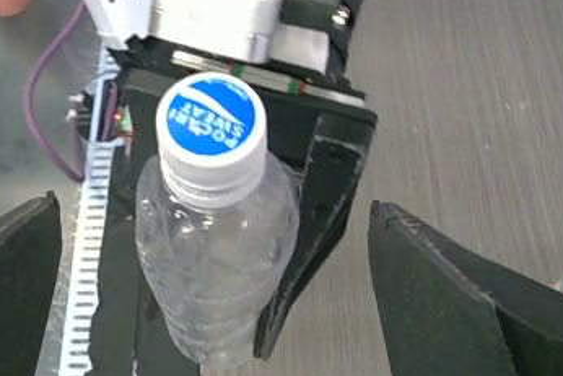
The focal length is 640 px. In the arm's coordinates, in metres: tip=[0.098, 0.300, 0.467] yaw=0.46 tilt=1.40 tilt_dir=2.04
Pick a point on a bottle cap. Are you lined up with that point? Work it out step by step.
Bottle cap: at (212, 126)
Where the gripper would land, going straight down: (227, 296)
Error right in the image: about -0.001 m
Error up in the image: about 0.025 m
Image right, in the arm's axes = (cos(yaw), sin(yaw)) = (cos(0.46), sin(0.46)) = (0.896, 0.444)
Image up, in the arm's axes = (-sin(yaw), cos(yaw)) = (-0.444, 0.896)
Move = error right * image right + error up * image up = -0.001 * (0.896, 0.444) + 0.025 * (-0.444, 0.896) = (-0.012, 0.022) m
Goal = tip + move = (0.098, 0.300) + (-0.012, 0.022) = (0.086, 0.322) m
Length of the move = sqrt((-0.012)^2 + 0.022^2) = 0.025 m
Lined up (within 0.02 m)? 0.025 >= 0.02, so no
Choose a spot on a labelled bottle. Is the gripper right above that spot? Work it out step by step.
Labelled bottle: at (215, 217)
Where the gripper would land, going straight down: (227, 296)
Error right in the image: about -0.002 m
Error up in the image: about 0.012 m
Image right, in the arm's axes = (cos(yaw), sin(yaw)) = (cos(0.46), sin(0.46)) = (0.896, 0.444)
Image up, in the arm's axes = (-sin(yaw), cos(yaw)) = (-0.444, 0.896)
Move = error right * image right + error up * image up = -0.002 * (0.896, 0.444) + 0.012 * (-0.444, 0.896) = (-0.007, 0.010) m
Goal = tip + move = (0.098, 0.300) + (-0.007, 0.010) = (0.091, 0.310) m
Length of the move = sqrt((-0.007)^2 + 0.010^2) = 0.012 m
Lined up (within 0.02 m)? 0.012 < 0.02, so yes
